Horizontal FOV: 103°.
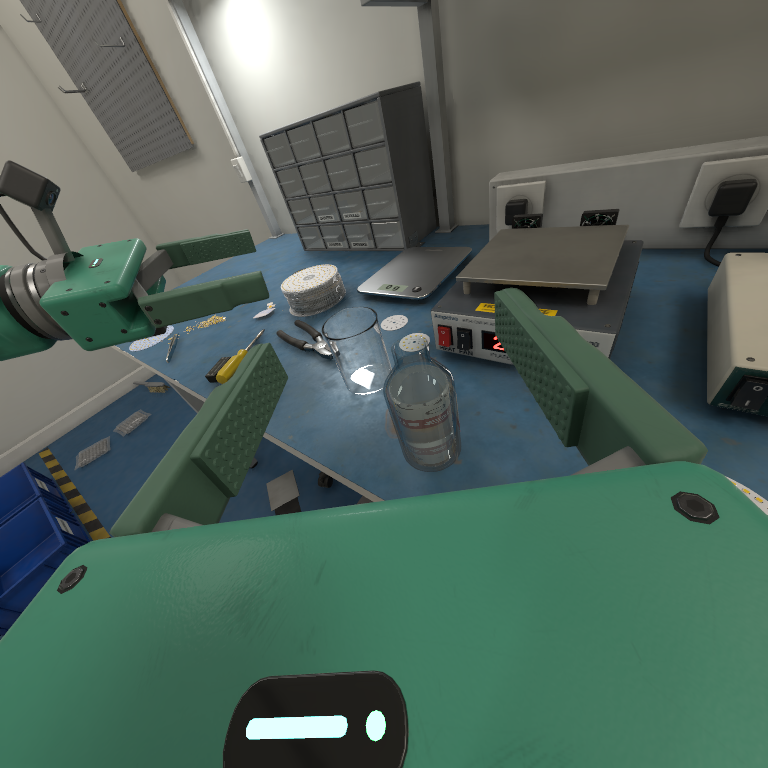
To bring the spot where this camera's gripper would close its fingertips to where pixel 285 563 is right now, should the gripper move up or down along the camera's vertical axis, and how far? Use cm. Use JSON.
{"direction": "down", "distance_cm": 4.8}

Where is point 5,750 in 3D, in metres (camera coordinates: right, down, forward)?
(-0.044, 0.042, 0.035)

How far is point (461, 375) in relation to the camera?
0.393 meters

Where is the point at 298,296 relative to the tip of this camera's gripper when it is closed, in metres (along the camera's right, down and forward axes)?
(-0.169, -0.153, 0.459)

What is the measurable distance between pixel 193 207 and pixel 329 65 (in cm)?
112.3

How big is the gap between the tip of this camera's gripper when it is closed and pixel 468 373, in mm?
272

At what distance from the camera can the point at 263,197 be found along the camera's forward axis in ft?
3.745

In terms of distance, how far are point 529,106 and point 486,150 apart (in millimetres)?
105

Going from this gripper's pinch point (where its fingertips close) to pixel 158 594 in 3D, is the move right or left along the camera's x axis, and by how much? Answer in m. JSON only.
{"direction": "left", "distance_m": 0.033}

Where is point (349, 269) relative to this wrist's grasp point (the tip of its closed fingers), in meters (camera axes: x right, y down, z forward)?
(-0.086, -0.269, 0.625)

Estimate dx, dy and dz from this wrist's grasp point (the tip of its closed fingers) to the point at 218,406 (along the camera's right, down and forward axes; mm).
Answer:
(-58, 30, -36)

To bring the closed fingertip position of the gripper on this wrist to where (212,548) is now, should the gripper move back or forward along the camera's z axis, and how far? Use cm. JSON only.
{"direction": "back", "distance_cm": 9.5}

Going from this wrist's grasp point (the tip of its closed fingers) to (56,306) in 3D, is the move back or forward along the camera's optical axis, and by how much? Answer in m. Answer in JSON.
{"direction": "forward", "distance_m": 0.073}

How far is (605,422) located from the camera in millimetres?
71

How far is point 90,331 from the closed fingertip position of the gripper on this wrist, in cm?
24.5

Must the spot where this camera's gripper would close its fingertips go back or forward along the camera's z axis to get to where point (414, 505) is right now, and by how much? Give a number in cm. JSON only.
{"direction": "back", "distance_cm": 9.7}

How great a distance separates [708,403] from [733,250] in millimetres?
358

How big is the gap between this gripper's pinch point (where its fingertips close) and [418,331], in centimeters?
35.7

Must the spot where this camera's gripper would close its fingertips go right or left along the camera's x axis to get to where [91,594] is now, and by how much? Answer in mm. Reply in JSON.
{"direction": "left", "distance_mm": 45}

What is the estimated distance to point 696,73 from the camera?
47.1 cm
